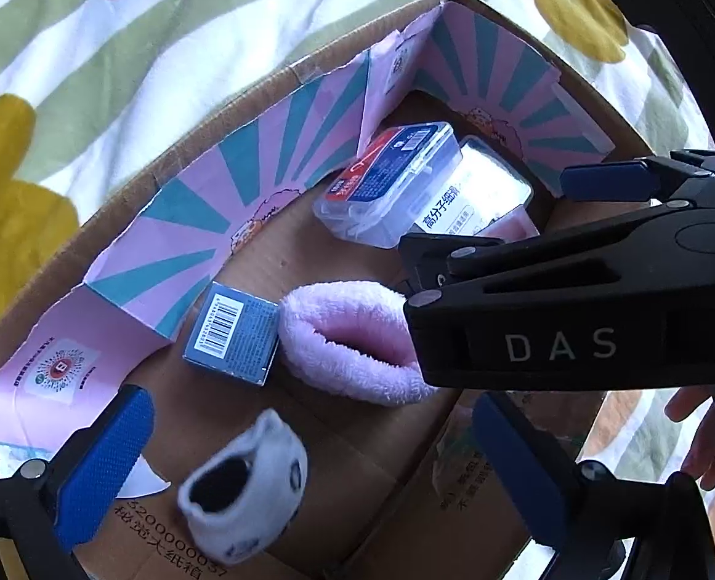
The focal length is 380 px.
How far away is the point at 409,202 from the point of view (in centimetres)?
18.7

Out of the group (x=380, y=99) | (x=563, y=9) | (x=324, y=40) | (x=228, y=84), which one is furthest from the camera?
(x=563, y=9)

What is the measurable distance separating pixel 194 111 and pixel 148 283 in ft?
0.491

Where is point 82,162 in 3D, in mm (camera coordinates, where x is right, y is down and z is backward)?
(-191, -91, -205)

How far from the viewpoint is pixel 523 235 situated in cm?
18.6

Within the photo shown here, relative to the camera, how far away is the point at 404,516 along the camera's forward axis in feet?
0.505

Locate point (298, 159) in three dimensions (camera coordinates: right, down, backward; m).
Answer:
(-0.028, -0.063, -0.174)

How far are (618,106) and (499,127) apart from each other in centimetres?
21.0

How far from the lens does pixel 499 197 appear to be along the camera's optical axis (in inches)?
8.21

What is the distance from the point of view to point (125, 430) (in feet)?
0.274

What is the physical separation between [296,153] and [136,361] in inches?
5.03

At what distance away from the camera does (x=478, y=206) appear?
204 millimetres

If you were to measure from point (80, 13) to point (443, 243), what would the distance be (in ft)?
1.179

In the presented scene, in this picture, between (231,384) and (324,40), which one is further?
(324,40)

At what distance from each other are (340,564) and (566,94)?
0.293m

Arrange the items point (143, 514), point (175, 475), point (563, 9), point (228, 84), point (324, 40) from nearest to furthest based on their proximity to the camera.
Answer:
point (143, 514) < point (175, 475) < point (228, 84) < point (324, 40) < point (563, 9)

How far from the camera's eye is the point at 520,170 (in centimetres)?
24.6

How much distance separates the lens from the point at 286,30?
0.250 meters

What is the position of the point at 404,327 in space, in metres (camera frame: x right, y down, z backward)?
(0.021, 0.016, -0.163)

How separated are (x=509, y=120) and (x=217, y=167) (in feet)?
0.655

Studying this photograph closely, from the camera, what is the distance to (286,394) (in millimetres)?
185

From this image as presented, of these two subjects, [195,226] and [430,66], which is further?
[430,66]

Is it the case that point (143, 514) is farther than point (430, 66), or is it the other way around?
point (430, 66)
